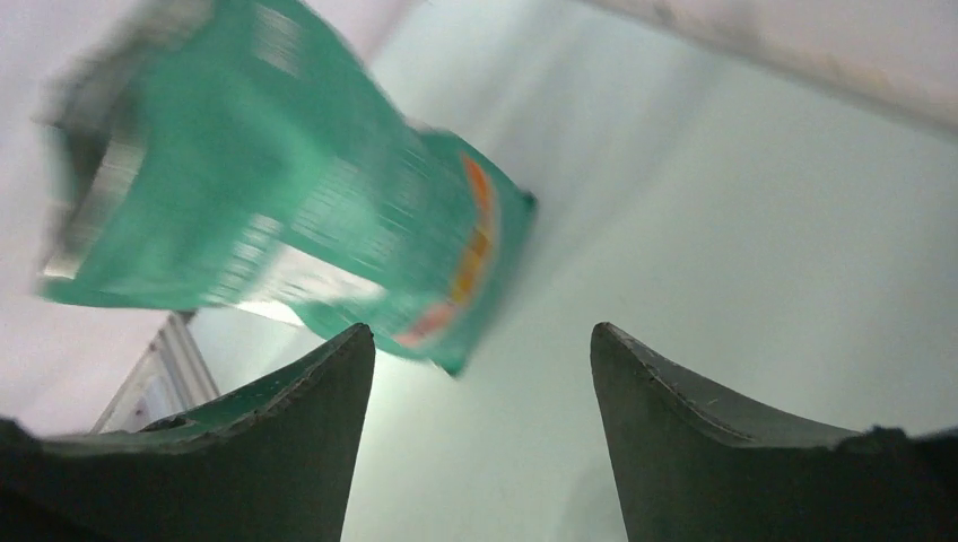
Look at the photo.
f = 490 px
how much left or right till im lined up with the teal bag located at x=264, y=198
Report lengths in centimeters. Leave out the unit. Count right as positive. -10.8
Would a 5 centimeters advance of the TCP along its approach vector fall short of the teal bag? Yes.
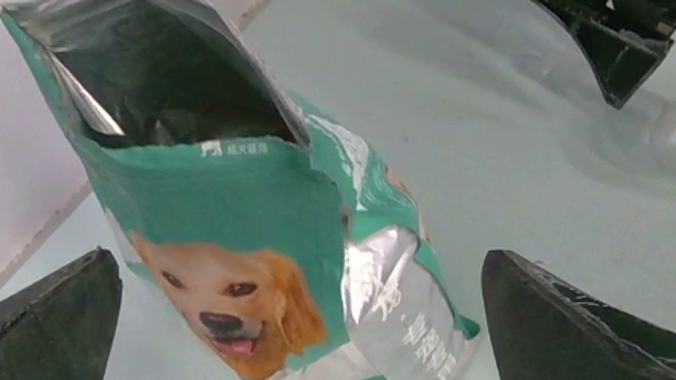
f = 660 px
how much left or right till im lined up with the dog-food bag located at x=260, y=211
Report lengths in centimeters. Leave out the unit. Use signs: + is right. -1.5
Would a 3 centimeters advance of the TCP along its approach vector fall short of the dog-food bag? Yes.
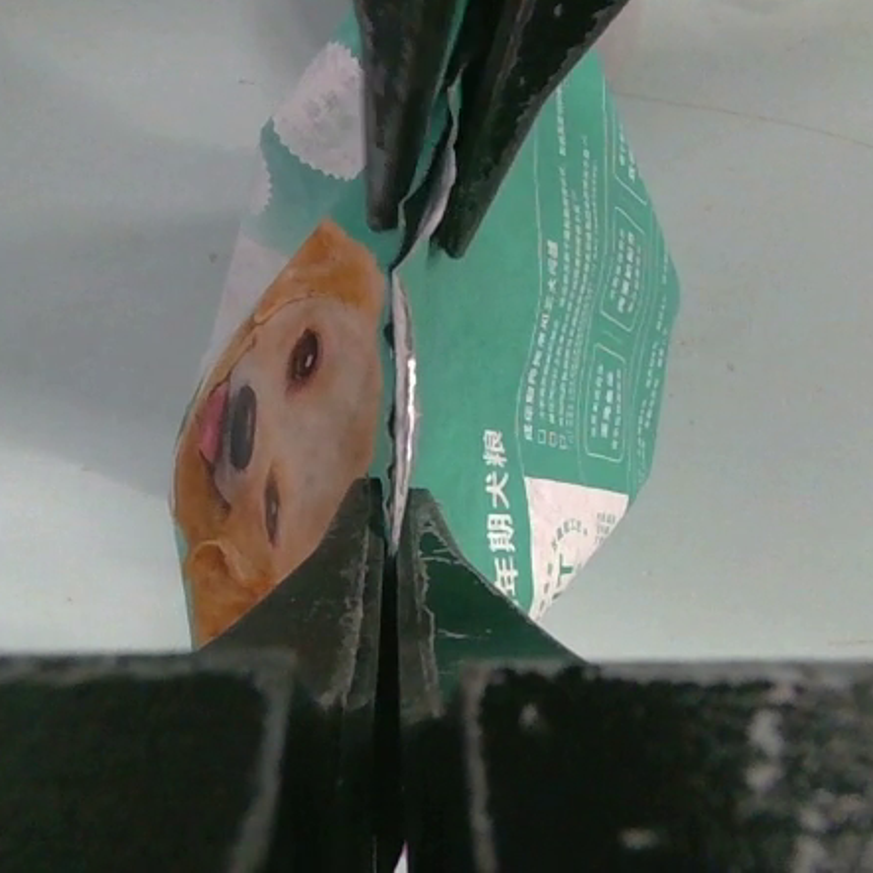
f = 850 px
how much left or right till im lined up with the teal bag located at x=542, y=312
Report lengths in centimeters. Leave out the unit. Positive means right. +3.5
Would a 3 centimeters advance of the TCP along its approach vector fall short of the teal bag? Yes.
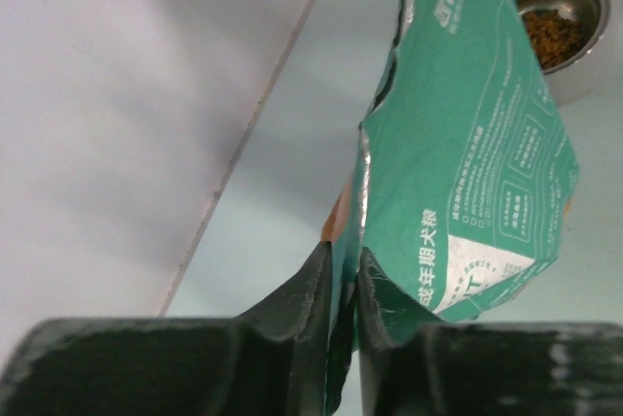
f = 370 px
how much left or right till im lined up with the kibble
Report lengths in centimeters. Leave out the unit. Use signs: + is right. +23.6
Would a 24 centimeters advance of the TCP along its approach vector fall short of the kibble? Yes.
